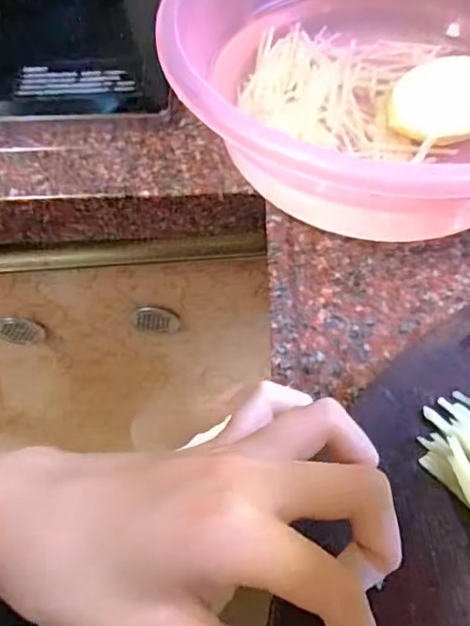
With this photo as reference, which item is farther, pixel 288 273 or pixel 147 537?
pixel 288 273

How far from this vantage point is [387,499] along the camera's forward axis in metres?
0.172

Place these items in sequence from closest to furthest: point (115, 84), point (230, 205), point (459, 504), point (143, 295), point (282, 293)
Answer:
point (459, 504)
point (282, 293)
point (230, 205)
point (115, 84)
point (143, 295)

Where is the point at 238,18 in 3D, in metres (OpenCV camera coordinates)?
(0.004, -0.182, 0.366)

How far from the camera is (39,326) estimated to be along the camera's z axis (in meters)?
0.504

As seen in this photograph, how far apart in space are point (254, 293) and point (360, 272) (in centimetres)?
17.3

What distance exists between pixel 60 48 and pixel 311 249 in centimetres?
34.8

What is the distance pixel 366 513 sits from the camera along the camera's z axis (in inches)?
6.74

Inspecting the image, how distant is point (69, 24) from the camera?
0.521 meters

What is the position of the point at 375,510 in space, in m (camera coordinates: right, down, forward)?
(0.043, 0.059, 0.171)

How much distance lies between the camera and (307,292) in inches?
12.15

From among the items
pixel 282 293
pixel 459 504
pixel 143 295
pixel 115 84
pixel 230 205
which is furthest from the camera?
pixel 143 295

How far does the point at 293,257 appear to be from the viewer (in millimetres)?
320

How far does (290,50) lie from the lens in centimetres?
36.6

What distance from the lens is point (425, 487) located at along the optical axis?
20.6cm

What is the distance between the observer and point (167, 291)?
472 mm

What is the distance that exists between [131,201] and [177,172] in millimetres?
34

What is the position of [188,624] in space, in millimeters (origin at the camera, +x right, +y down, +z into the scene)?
(-12, 87, 166)

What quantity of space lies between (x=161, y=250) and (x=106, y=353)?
0.502ft

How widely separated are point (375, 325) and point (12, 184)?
236 millimetres

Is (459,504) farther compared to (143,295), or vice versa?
(143,295)

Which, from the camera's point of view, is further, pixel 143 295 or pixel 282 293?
pixel 143 295

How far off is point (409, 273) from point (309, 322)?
2.48 inches
